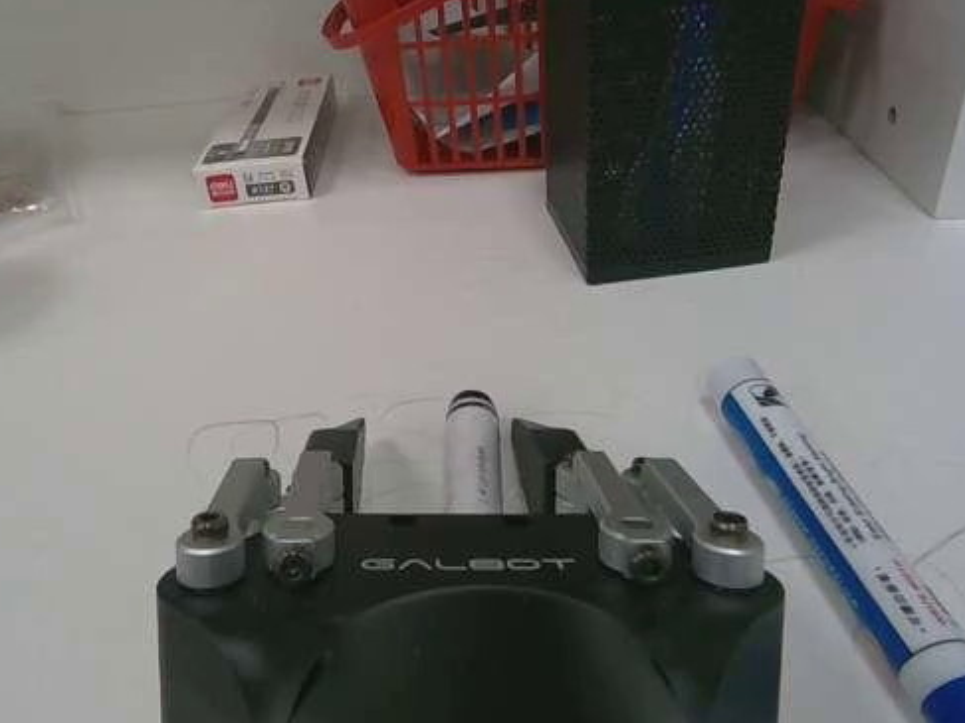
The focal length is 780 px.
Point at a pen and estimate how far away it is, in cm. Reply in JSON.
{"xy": [948, 678], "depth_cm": 14.1}
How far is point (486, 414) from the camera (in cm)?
22.0
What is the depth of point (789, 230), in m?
0.32
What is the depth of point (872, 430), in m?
0.22
